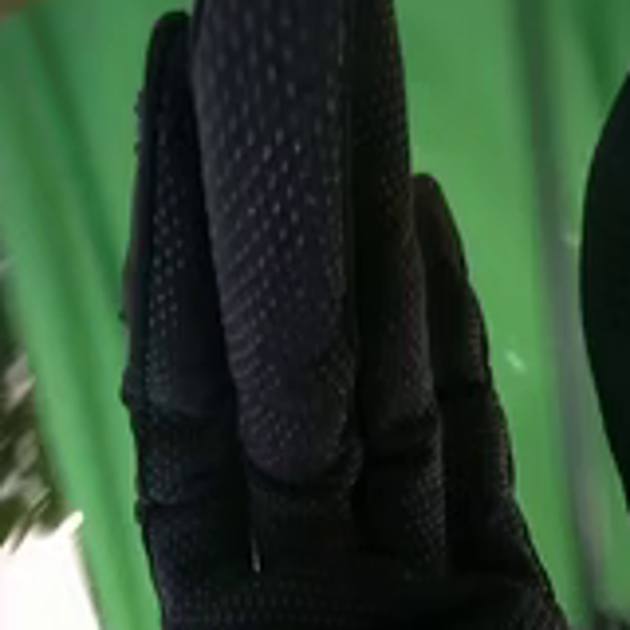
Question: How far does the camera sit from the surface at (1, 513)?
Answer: ~104.1 in.

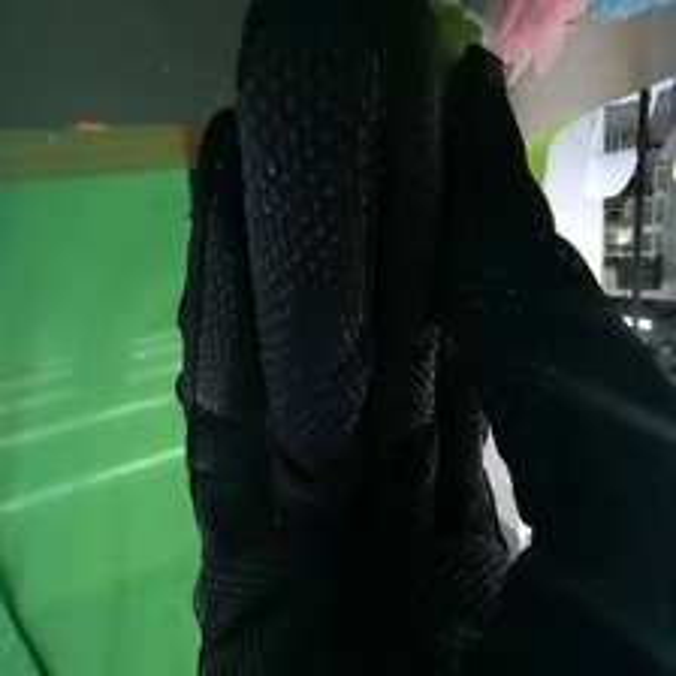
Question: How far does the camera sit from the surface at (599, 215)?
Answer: ~97.8 in.

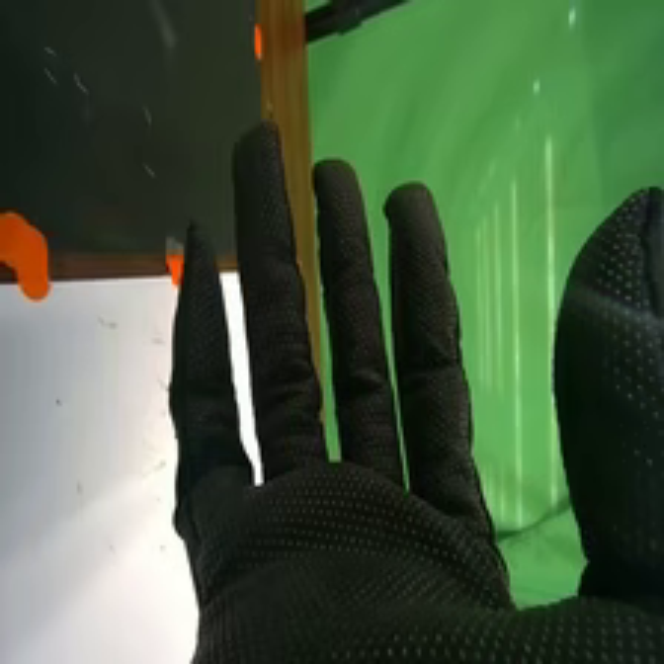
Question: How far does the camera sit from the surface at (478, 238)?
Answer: ~45.1 in.

